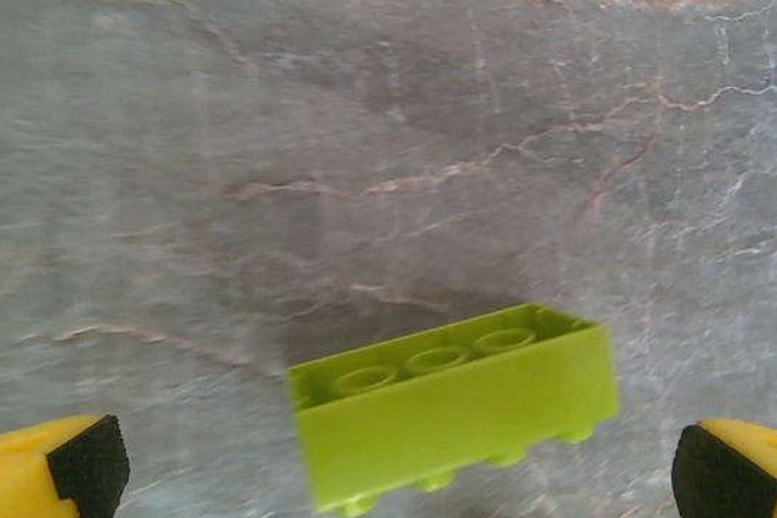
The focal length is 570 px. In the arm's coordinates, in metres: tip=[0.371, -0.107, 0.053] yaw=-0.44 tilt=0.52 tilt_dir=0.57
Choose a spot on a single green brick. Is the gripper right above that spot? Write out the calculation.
Single green brick: pixel (452, 400)
Spot straight below the gripper: (385, 424)
Error right in the picture: about 0.013 m
Error up in the picture: about 0.003 m
Picture right, in the arm's axes = (cos(yaw), sin(yaw)) = (cos(-0.44), sin(-0.44)) = (0.905, -0.426)
Picture up, in the arm's axes = (-sin(yaw), cos(yaw)) = (0.426, 0.905)
Move = error right * picture right + error up * picture up = 0.013 * (0.905, -0.426) + 0.003 * (0.426, 0.905) = (0.013, -0.003) m
Goal = tip + move = (0.371, -0.107) + (0.013, -0.003) = (0.384, -0.110) m
Length of the move = sqrt(0.013^2 + (-0.003)^2) = 0.013 m
Lined up (within 0.02 m)? 0.013 < 0.02, so yes
